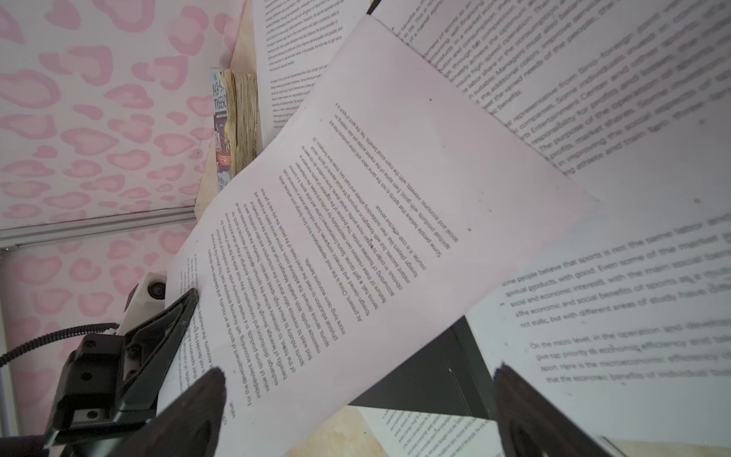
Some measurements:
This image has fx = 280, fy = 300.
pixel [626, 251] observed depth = 14.1 centimetres.
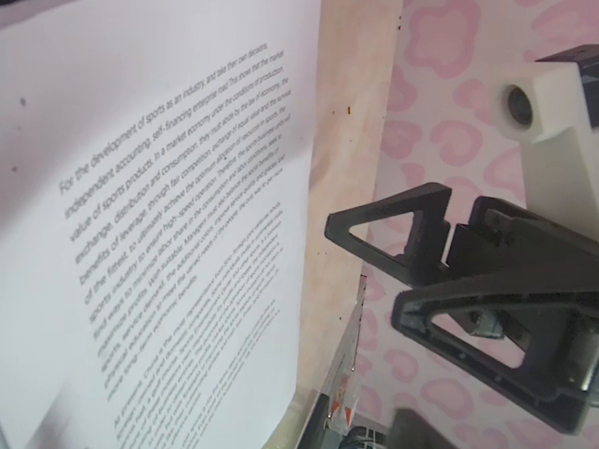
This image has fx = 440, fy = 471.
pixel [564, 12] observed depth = 55.1 centimetres.
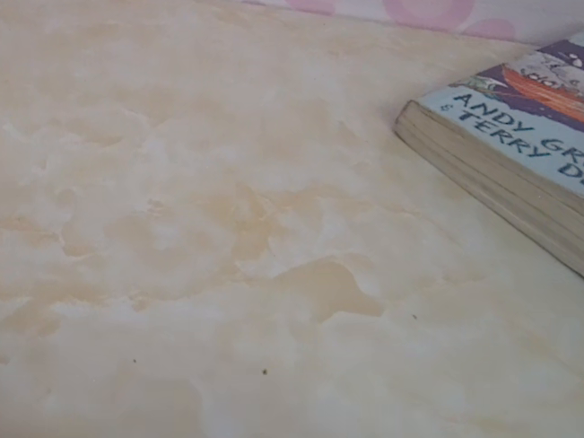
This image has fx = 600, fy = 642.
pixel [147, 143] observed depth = 30.3 centimetres.
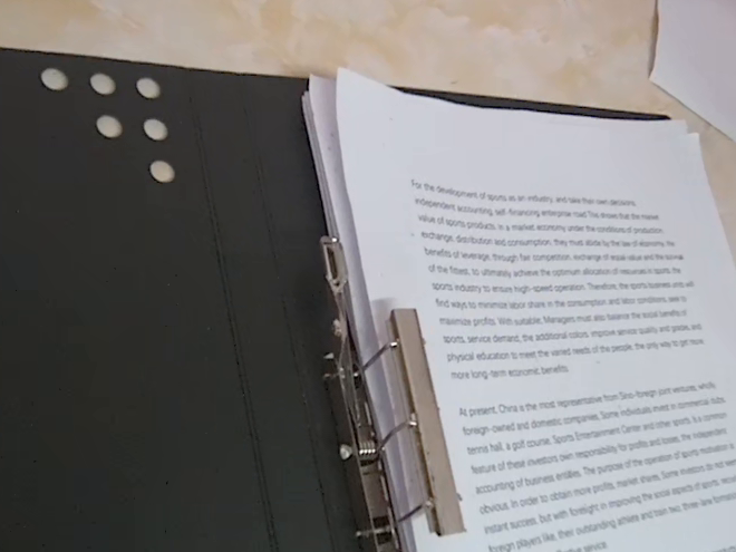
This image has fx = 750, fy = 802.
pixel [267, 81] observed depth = 28.7 centimetres.
